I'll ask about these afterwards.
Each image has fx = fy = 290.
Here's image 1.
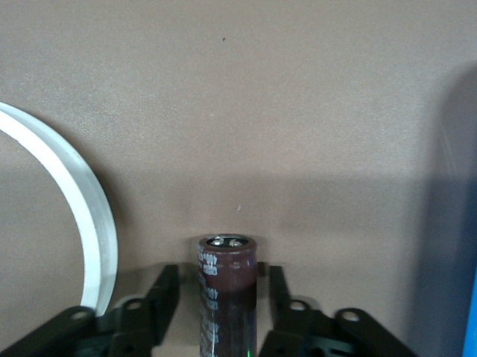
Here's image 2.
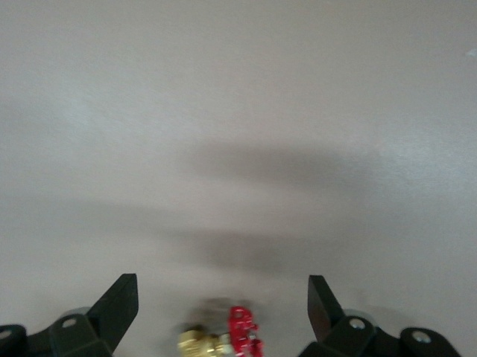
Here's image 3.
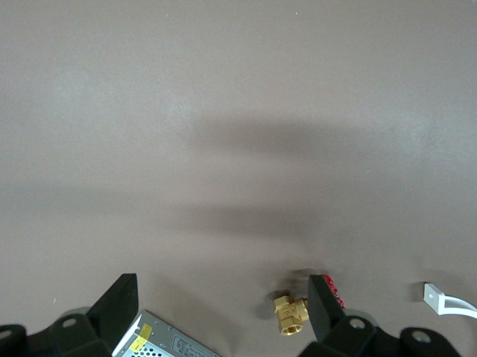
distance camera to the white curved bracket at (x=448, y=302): 33.7 cm.
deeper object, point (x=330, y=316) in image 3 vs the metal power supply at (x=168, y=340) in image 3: The metal power supply at (x=168, y=340) in image 3.
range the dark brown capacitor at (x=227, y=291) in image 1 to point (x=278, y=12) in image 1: 14.3 cm.
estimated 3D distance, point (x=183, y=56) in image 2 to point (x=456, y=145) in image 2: 25.9 cm.
